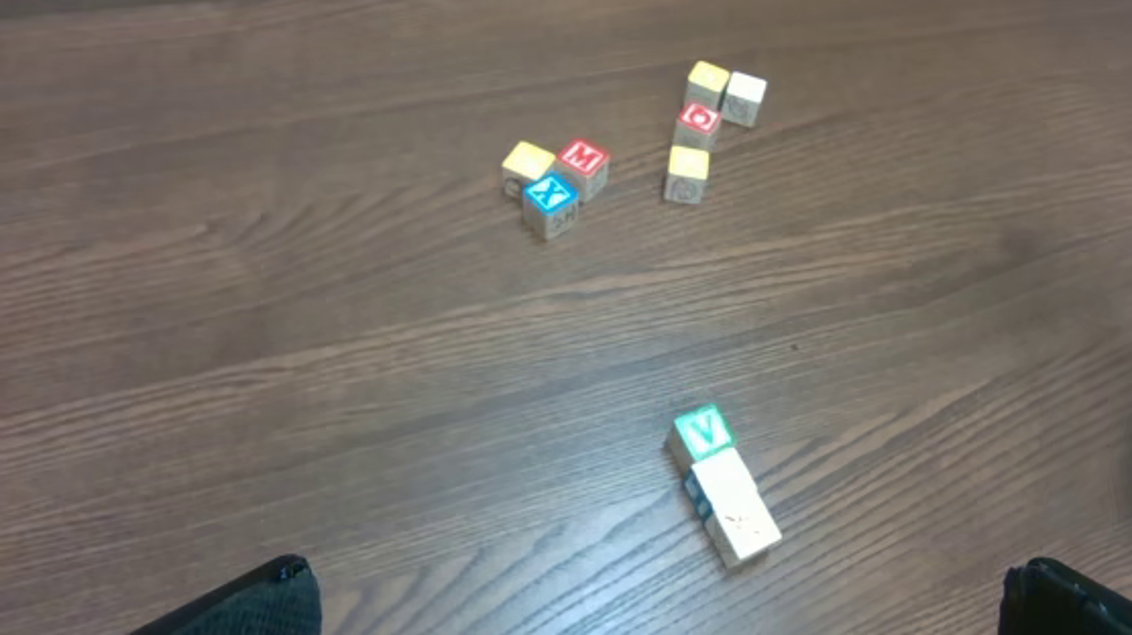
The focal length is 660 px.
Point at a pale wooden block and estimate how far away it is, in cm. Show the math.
Pixel: (550, 198)
Opposite edges: (529, 185), (571, 227)
Size in the image = sqrt((571 - 529)^2 + (227 - 185)^2) = 59 px
Real size ≈ 4.2 cm
Depth = focal length * real size / size in the image = 660 * 4.2 / 59 = 47.0 cm
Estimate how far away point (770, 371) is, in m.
0.465
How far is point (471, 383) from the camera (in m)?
0.427
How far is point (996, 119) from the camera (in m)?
0.638
